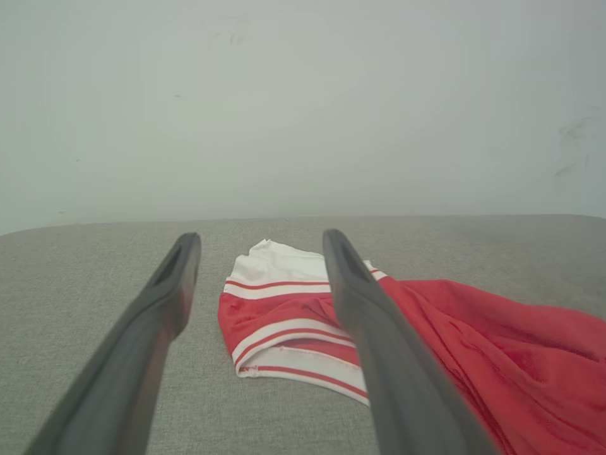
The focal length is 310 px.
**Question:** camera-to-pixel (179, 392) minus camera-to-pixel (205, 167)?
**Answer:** -0.367 metres

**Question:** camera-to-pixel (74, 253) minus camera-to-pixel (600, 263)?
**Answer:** -0.062 metres

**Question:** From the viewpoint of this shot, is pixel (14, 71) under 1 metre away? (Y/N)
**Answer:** Y

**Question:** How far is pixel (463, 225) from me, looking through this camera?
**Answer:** 0.498 metres

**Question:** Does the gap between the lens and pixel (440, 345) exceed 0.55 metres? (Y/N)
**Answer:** N

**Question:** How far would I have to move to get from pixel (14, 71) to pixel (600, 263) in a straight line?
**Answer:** 0.941 metres

